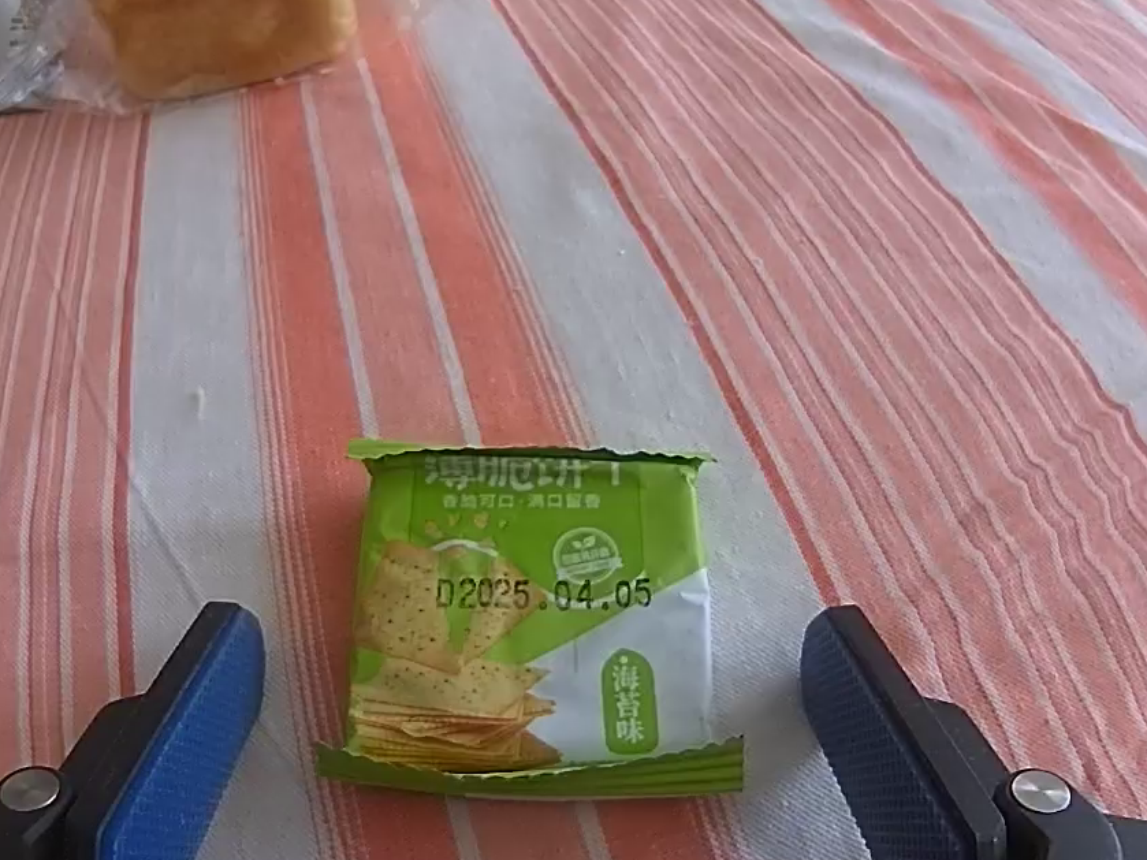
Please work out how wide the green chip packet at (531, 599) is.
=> Roughly 4.9cm
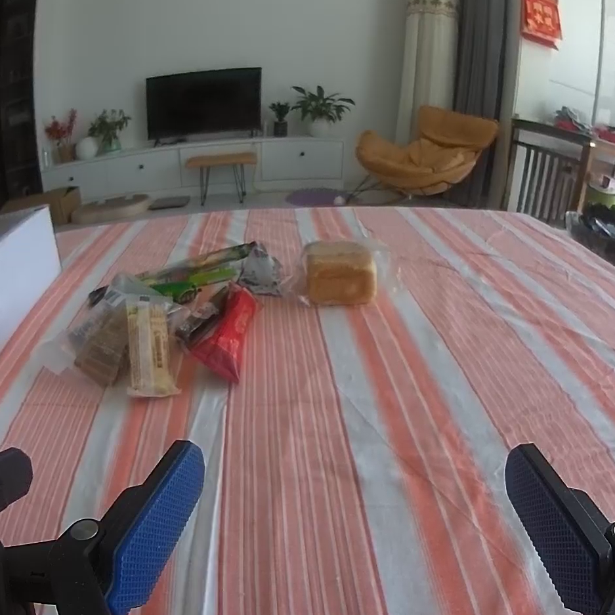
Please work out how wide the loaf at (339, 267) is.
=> Roughly 7.0cm
